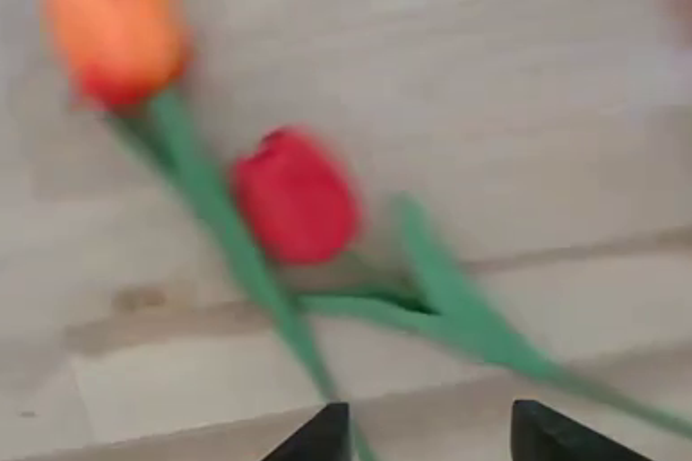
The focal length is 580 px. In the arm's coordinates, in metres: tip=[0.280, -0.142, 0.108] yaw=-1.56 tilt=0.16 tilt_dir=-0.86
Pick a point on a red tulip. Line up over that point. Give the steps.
Red tulip: at (298, 194)
Where the gripper would land: (363, 294)
Offset right in the image: about -0.024 m
Offset up in the image: about 0.038 m
Image right, in the arm's axes = (cos(yaw), sin(yaw)) = (cos(-1.56), sin(-1.56)) = (0.011, -1.000)
Image up, in the arm's axes = (-sin(yaw), cos(yaw)) = (1.000, 0.011)
Move = offset right * image right + offset up * image up = -0.024 * (0.011, -1.000) + 0.038 * (1.000, 0.011) = (0.038, 0.024) m
Target = tip + move = (0.280, -0.142) + (0.038, 0.024) = (0.318, -0.118) m
Length of the move = sqrt(0.038^2 + 0.024^2) = 0.045 m
Already lined up (within 0.02 m)? 0.045 >= 0.02, so no
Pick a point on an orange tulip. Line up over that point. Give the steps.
Orange tulip: at (117, 33)
Where the gripper would land: (363, 294)
Offset right in the image: about -0.074 m
Offset up in the image: about 0.085 m
Image right, in the arm's axes = (cos(yaw), sin(yaw)) = (cos(-1.56), sin(-1.56)) = (0.011, -1.000)
Image up, in the arm's axes = (-sin(yaw), cos(yaw)) = (1.000, 0.011)
Move = offset right * image right + offset up * image up = -0.074 * (0.011, -1.000) + 0.085 * (1.000, 0.011) = (0.084, 0.075) m
Target = tip + move = (0.280, -0.142) + (0.084, 0.075) = (0.364, -0.067) m
Length of the move = sqrt(0.084^2 + 0.075^2) = 0.113 m
Already lined up (within 0.02 m)? 0.113 >= 0.02, so no
